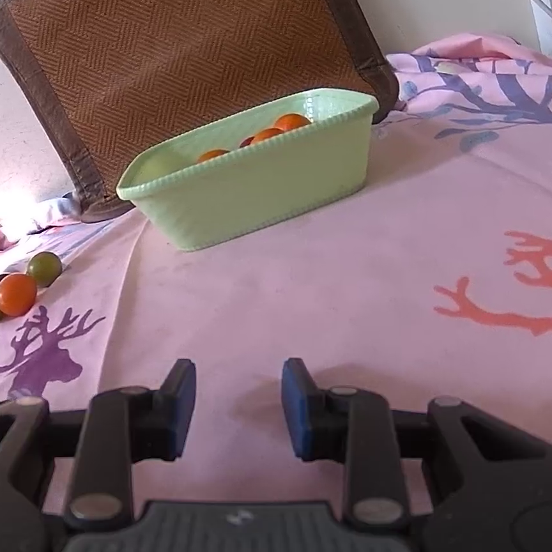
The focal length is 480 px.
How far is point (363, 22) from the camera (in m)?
0.476
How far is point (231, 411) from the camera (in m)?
0.167
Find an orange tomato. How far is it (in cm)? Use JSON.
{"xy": [18, 290], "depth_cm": 31.2}
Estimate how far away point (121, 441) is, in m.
0.075
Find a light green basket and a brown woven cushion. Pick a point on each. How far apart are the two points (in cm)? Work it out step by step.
Light green basket: at (255, 186), depth ≈ 27.6 cm
Brown woven cushion: at (206, 2), depth ≈ 46.7 cm
Difference across the image ≈ 24.2 cm
Depth difference = 46.7 - 27.6 = 19.1 cm
Distance = √(difference across the image² + depth difference²) = √(24.2² + 19.1²) = 30.8 cm
